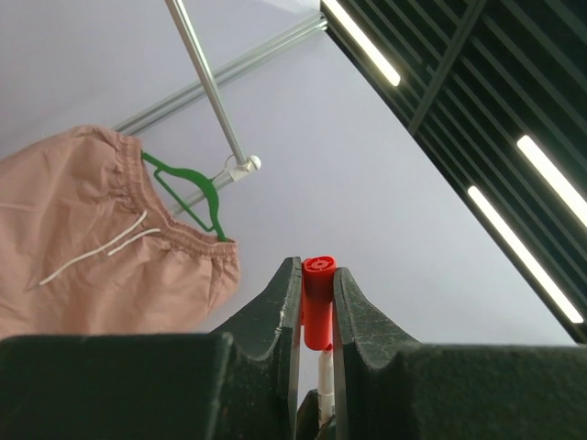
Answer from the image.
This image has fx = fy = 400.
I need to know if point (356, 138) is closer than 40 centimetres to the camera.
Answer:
no
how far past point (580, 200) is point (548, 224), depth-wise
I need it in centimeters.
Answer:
approximately 36.7 centimetres
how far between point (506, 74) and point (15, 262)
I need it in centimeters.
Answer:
approximately 261.4 centimetres
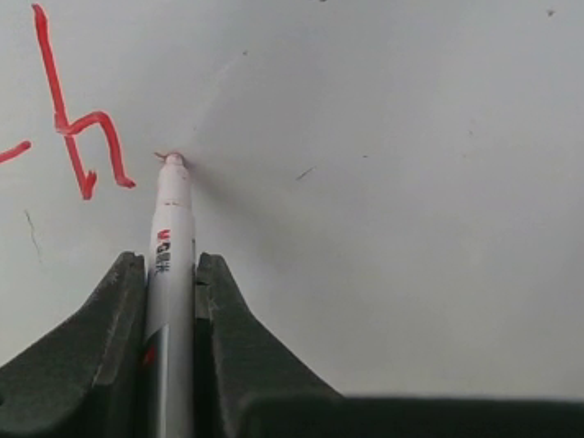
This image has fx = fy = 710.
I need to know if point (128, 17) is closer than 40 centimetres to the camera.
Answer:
yes
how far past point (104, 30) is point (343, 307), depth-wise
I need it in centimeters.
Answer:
approximately 4.8 centimetres
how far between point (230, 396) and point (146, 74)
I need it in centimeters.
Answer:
approximately 11.4 centimetres
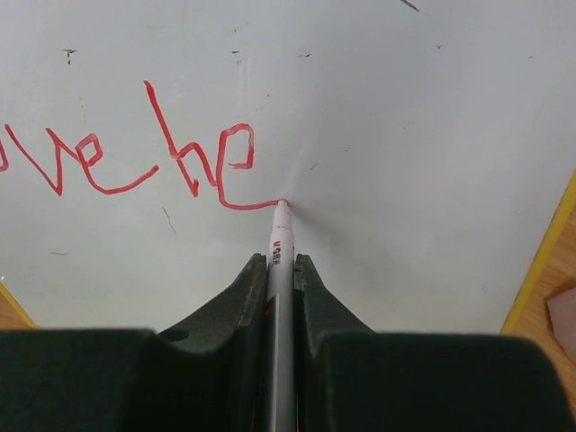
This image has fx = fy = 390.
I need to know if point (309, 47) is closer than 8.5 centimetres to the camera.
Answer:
no
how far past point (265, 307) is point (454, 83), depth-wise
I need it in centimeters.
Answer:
approximately 3.1 centimetres
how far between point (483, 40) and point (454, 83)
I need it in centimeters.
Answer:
approximately 1.6 centimetres
